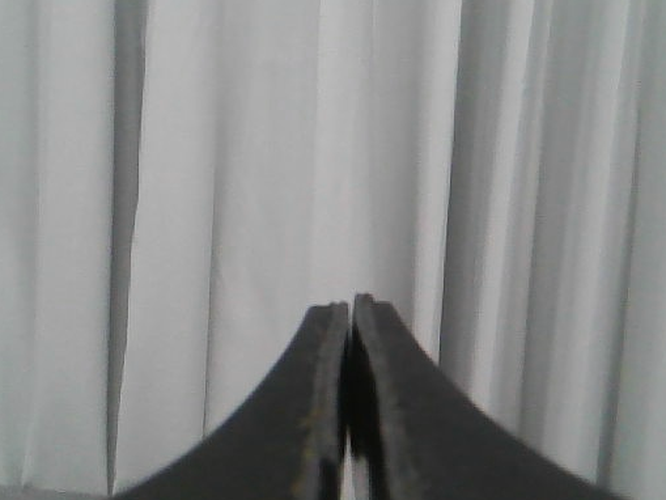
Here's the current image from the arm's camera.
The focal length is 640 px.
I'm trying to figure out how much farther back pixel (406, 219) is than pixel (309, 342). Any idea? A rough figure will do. approx. 581 millimeters
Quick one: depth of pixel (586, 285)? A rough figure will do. approx. 678 millimeters
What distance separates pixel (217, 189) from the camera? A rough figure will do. approx. 667 millimeters
